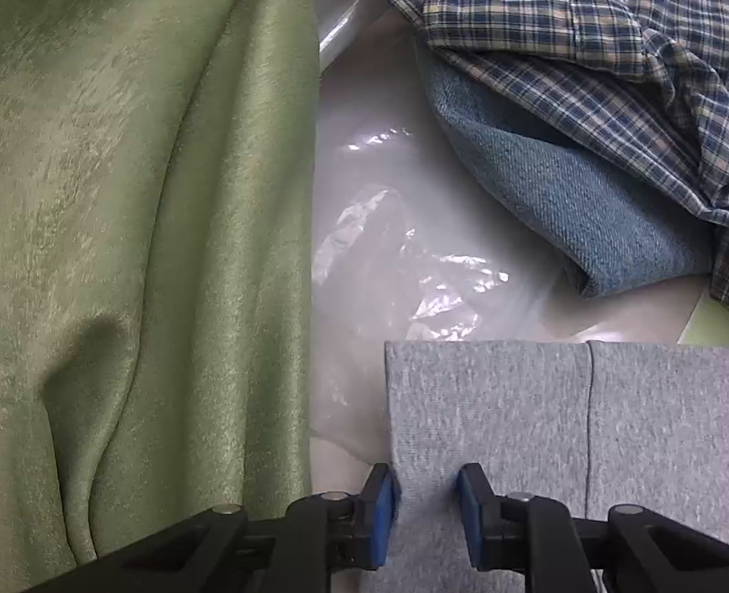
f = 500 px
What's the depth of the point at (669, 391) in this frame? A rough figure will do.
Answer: The camera is separated from the point at (669, 391) by 173 millimetres.
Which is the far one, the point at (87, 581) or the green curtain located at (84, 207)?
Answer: For the point at (87, 581) versus the green curtain located at (84, 207), the deeper object is the green curtain located at (84, 207).
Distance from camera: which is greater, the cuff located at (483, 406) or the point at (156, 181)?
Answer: When the cuff located at (483, 406) and the point at (156, 181) are compared by camera distance, the farther is the point at (156, 181).
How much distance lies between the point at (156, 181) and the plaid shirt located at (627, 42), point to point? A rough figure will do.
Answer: distance from the point at (156, 181) to the plaid shirt located at (627, 42) is roughly 212 millimetres
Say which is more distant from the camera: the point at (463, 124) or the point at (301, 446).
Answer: Between the point at (463, 124) and the point at (301, 446), the greater distance from the camera belongs to the point at (463, 124).
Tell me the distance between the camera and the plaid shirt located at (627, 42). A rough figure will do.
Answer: The range from the camera to the plaid shirt located at (627, 42) is 172 millimetres.
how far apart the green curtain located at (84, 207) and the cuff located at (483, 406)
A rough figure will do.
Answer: A straight line from the green curtain located at (84, 207) to the cuff located at (483, 406) would be 178 millimetres long.
